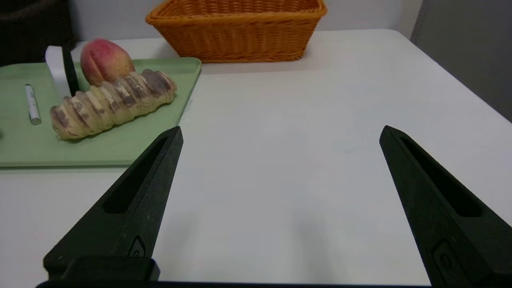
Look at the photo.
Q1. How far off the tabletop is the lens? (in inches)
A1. 7.5

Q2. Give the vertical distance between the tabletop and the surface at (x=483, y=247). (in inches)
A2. 5.1

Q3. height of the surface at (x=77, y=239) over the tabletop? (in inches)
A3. 5.3

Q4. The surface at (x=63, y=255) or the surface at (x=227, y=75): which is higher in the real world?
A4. surface at (x=63, y=255)

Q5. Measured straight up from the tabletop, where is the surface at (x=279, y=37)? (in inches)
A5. 1.9

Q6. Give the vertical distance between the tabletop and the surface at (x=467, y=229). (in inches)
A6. 5.0

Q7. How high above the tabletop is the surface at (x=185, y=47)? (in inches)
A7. 1.4

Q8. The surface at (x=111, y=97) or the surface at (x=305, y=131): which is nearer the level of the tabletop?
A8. surface at (x=305, y=131)

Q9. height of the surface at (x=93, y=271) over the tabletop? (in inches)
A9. 5.4

